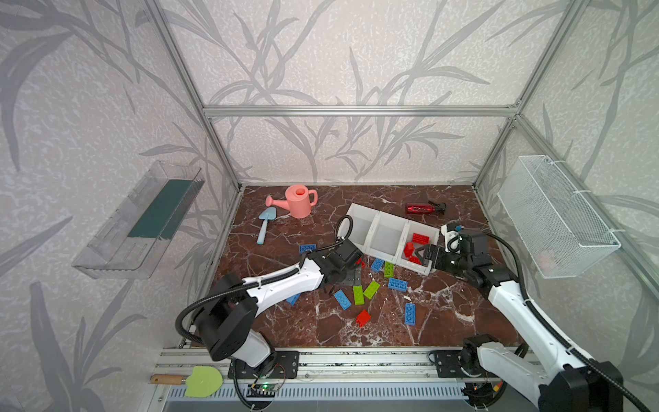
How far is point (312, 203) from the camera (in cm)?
113.0
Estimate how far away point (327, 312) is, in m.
0.849
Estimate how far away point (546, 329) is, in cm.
45.5
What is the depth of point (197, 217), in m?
0.968
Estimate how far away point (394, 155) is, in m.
1.163
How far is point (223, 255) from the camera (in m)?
0.989
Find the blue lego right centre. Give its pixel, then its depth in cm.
(393, 283), 89.8 cm
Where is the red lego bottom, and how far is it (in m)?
(363, 316), 0.814 m
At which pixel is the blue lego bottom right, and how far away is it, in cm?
(410, 309), 83.6 cm
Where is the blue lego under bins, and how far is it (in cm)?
(376, 265), 94.2 cm
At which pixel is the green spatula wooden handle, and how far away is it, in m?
(204, 381), 0.723 m
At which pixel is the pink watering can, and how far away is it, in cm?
(300, 200), 102.6 cm
